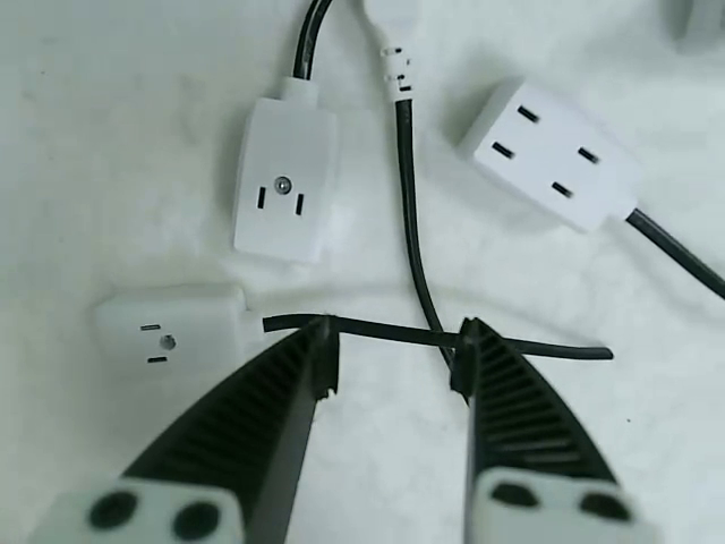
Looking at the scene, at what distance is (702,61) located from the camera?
0.161 metres

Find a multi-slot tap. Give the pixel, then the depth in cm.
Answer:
(552, 153), 15.2 cm

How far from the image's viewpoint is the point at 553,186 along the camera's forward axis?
0.156 m

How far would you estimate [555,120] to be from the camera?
0.150 m

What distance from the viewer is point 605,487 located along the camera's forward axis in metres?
0.078

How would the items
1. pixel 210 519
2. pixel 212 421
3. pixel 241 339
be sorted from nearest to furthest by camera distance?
pixel 210 519, pixel 212 421, pixel 241 339

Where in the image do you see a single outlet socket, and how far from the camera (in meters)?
(282,183), 0.160 meters

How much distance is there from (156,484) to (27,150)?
6.09 inches

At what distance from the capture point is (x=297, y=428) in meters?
0.107

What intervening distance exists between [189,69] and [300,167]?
5.3 cm

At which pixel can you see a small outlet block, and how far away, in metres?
(169, 326), 0.175 metres

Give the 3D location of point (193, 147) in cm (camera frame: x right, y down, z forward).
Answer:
(-5.6, -4.0, 17.8)

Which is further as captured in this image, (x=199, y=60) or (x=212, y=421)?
(x=199, y=60)

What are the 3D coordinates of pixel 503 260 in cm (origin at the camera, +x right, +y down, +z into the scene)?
(5.2, -0.2, 18.3)

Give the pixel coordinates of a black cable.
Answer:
[375, 329]

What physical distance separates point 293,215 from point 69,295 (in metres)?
0.101

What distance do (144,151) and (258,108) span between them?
51mm

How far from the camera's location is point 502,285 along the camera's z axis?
0.186 m

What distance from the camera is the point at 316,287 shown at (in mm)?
190

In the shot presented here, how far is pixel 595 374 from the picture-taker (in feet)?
0.635

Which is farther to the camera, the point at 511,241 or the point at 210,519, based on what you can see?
the point at 511,241
